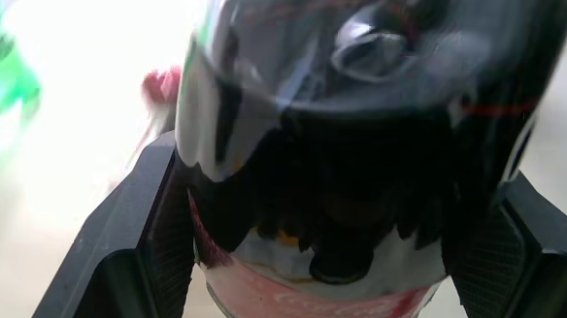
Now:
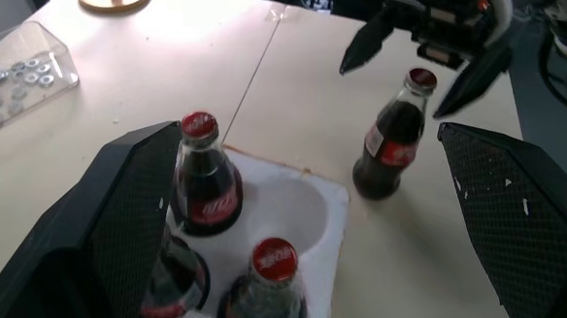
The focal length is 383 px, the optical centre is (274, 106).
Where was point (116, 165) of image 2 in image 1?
on the gripper
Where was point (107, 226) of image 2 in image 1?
on the gripper
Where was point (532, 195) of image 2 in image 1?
on the gripper
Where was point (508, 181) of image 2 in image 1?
on the gripper
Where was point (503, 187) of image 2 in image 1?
on the gripper
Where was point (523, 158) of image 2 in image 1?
on the gripper
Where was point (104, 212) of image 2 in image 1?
on the gripper
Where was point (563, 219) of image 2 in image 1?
on the gripper
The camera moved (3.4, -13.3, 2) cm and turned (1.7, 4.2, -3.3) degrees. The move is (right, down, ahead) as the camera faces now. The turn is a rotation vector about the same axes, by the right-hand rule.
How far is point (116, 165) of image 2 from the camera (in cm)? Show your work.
In image 1: it moves with the camera, so can't triangulate
Estimated depth ≈ 7.0 cm
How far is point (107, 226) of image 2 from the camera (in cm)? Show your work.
In image 1: it moves with the camera, so can't triangulate
Estimated depth ≈ 6.2 cm
